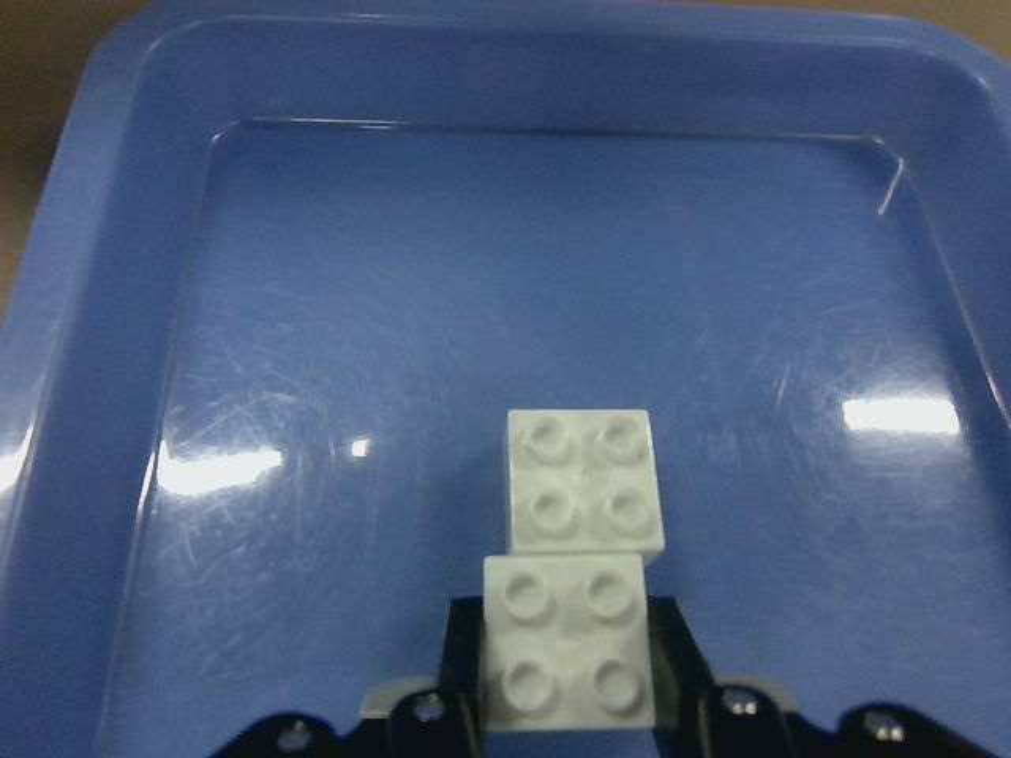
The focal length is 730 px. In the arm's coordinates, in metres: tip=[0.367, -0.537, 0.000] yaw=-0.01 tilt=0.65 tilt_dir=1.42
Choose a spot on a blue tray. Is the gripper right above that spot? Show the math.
Blue tray: pixel (394, 315)
Going straight down, the gripper lands at: (562, 643)
Offset right in the image ≈ -0.042 m
Offset up in the image ≈ 0.084 m
Image right, in the arm's axes = (cos(yaw), sin(yaw)) = (cos(-0.01), sin(-0.01)) = (1.000, -0.010)
Image up, in the arm's axes = (-sin(yaw), cos(yaw)) = (0.010, 1.000)
Move = offset right · image right + offset up · image up = -0.042 · (1.000, -0.010) + 0.084 · (0.010, 1.000) = (-0.041, 0.084) m
Goal = tip + move = (0.367, -0.537) + (-0.041, 0.084) = (0.326, -0.453) m
Distance to move = √((-0.041)² + 0.084²) = 0.093 m
Lined up (within 0.02 m)? 0.093 ≥ 0.02, so no
